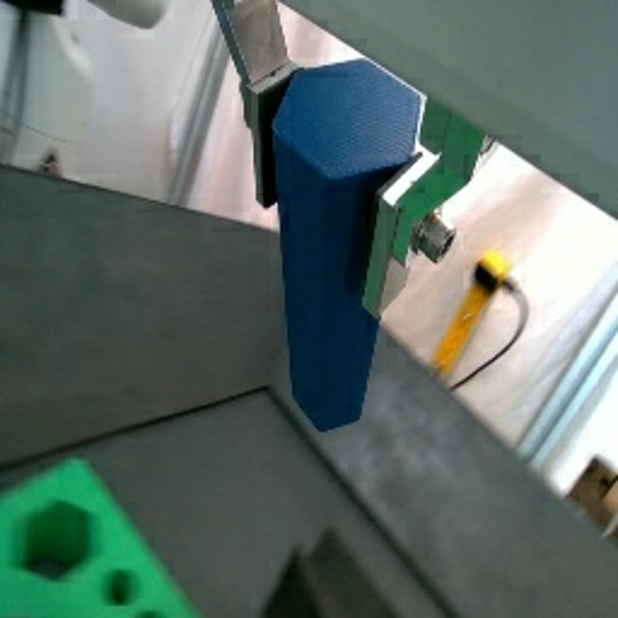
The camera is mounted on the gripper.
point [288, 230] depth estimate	15.3 cm.
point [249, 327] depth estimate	61.4 cm.
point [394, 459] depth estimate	57.2 cm.
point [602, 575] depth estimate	49.4 cm.
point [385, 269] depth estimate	13.3 cm.
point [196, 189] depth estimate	105.3 cm.
